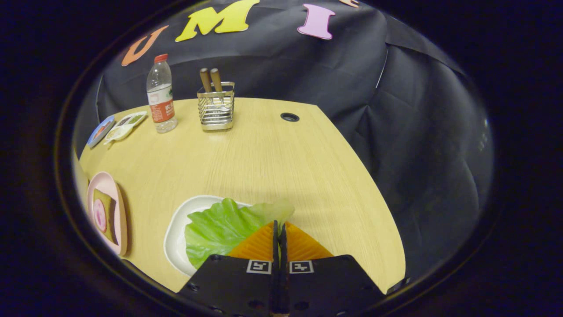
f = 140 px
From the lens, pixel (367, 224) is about 0.192 m away.
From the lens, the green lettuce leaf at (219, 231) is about 0.129 m away.
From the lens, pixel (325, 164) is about 0.287 m away.
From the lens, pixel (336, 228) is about 0.183 m away.
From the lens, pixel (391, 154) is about 0.524 m away.
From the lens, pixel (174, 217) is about 0.132 m away.
